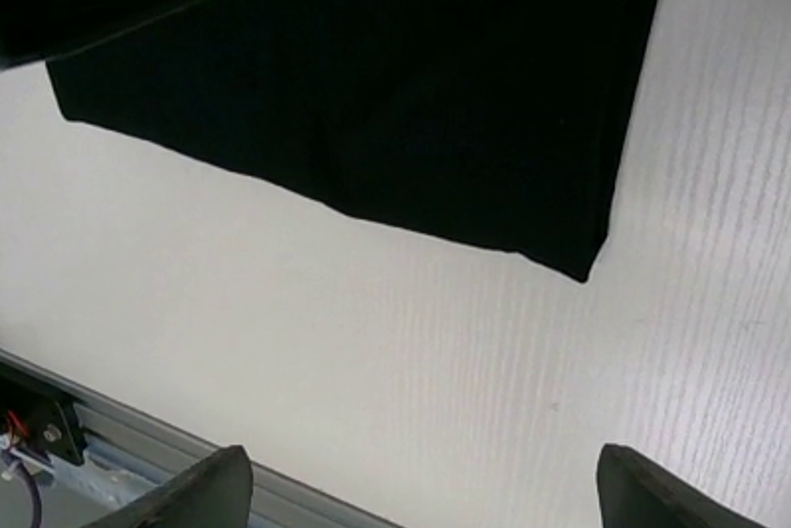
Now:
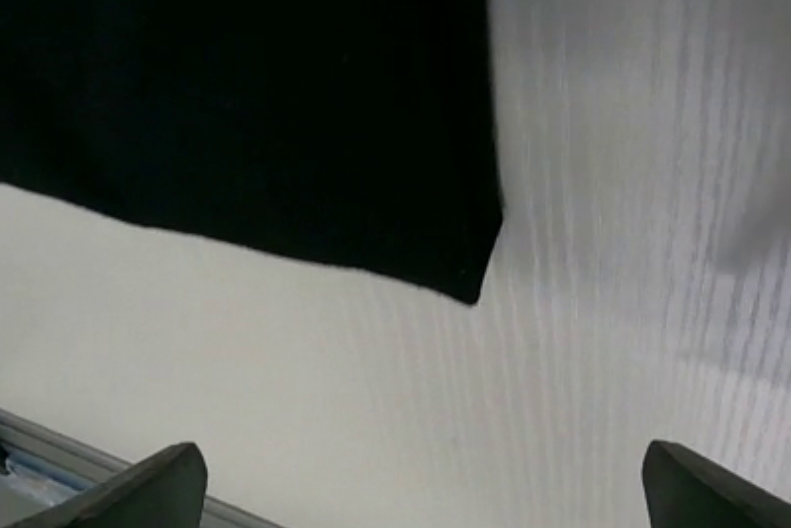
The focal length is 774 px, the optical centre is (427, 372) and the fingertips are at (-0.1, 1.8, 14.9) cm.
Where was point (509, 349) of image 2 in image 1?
[608, 318]
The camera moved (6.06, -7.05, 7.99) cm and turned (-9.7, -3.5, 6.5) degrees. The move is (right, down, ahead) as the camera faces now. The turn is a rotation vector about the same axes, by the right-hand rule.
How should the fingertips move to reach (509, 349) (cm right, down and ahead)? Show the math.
Same point in image 1: (608, 318)
Lens distortion: small
Corrected for the turn = (608, 318) rotated by (9.7, 3.5, -6.5) degrees = (649, 158)
Disparity in y = 158 - 349 = -191 px
Pixels from centre = 158 - 372 = -214 px
Depth = (focal length * move down - pixels from centre * move ahead) / disparity = (774 * (-7.05) - (-214) * 7.99) / (-191) = (-5456.7 - (-1709.86)) / (-191) = -3746.84 / (-191) = 19.6 cm
Right of the camera = (x - centre x) * depth / focal length = (509 - 427) * 19.6 / 774 = 2.1 cm
Down from the camera = (y - centre y) * depth / focal length = (349 - 372) * 19.6 / 774 = -0.6 cm
Offset = (right, down, depth) - fingertips = (2.1, -0.6, 19.6) - (-0.1, 1.8, 14.9) = (2.2, -2.4, 4.7) cm
Would the fingertips close on that exact spot? no
